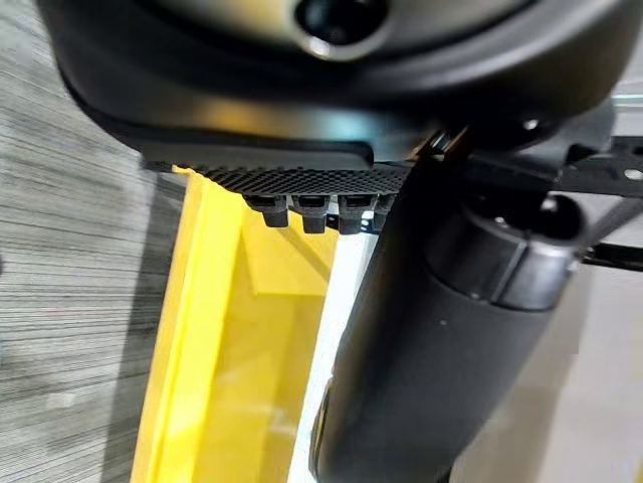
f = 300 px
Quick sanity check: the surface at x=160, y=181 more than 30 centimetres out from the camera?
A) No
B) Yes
B
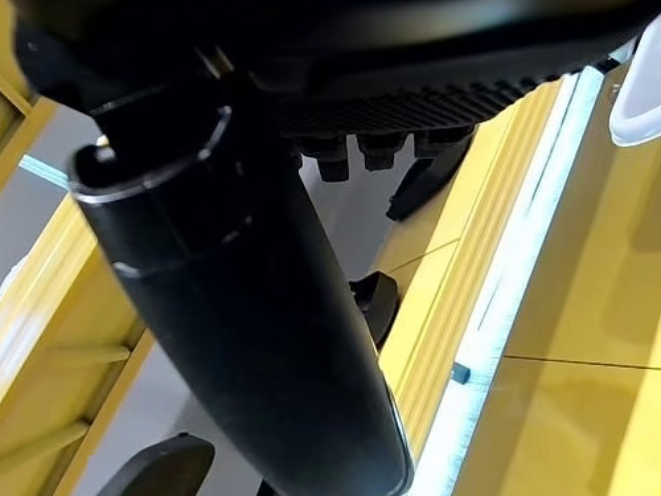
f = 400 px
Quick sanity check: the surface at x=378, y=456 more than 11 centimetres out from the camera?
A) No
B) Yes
A
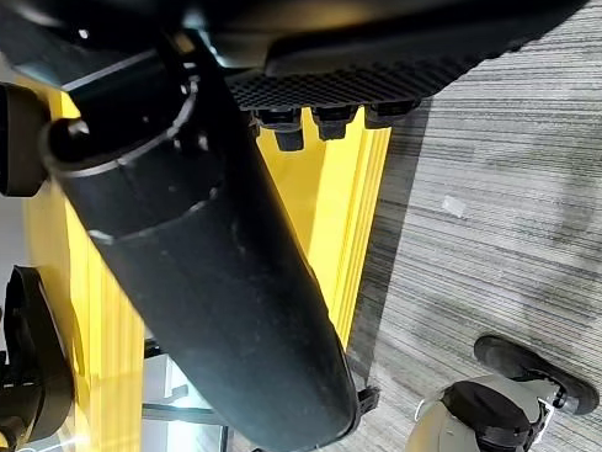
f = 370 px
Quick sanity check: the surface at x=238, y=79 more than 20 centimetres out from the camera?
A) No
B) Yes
A
